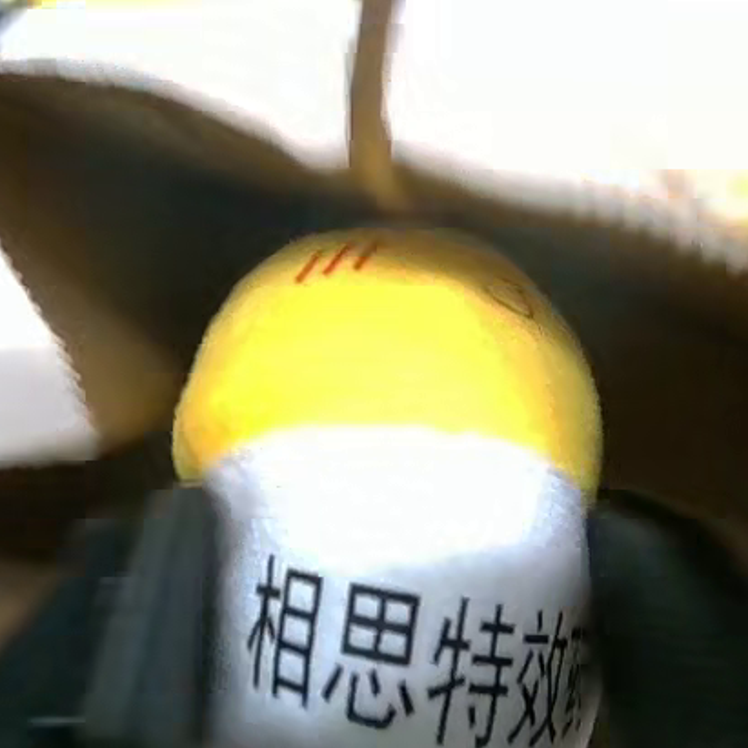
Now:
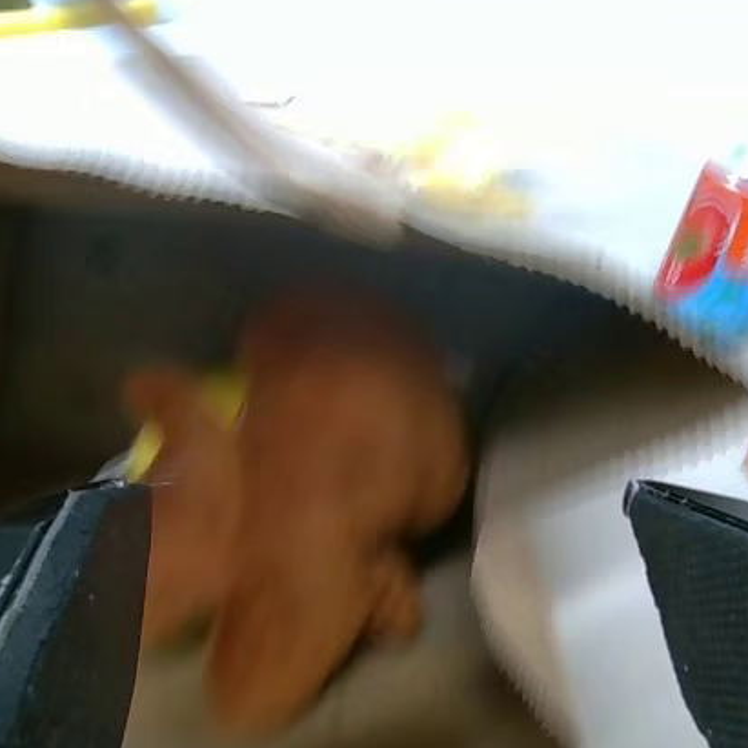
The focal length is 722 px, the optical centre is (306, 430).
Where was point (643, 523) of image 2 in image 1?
on the gripper
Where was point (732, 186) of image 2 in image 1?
out of view
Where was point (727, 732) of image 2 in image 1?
on the gripper
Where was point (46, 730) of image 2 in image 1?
on the gripper
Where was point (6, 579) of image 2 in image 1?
on the gripper
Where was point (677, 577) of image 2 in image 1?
on the gripper
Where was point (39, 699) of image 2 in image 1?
on the gripper
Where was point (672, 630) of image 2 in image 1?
on the gripper
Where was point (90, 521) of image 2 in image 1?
on the gripper
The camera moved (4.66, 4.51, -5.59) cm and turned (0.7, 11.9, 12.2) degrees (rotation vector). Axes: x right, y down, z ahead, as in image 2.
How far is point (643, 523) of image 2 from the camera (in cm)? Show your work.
Match in image 1: it moves with the camera, so can't triangulate
Depth by eye: about 9.9 cm
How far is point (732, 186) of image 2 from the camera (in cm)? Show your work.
Match in image 1: out of view, so can't triangulate
Depth by eye: about 31.5 cm
